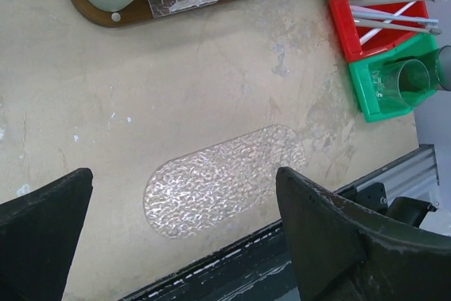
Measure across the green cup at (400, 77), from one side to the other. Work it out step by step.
True span ≈ 8.3 cm
Edge pixels: (397, 62), (407, 106)
Span in pixels = sqrt((407 - 397)^2 + (106 - 62)^2) = 45 px
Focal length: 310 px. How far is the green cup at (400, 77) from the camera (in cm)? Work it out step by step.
Depth = focal length * true span / span in pixels = 310 * 8.3 / 45 = 57.2 cm
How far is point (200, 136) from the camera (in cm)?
46.5
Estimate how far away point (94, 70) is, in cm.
39.9
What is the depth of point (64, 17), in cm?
38.3
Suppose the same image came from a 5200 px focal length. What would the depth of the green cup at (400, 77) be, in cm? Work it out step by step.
Depth = focal length * true span / span in pixels = 5200 * 8.3 / 45 = 959.1 cm
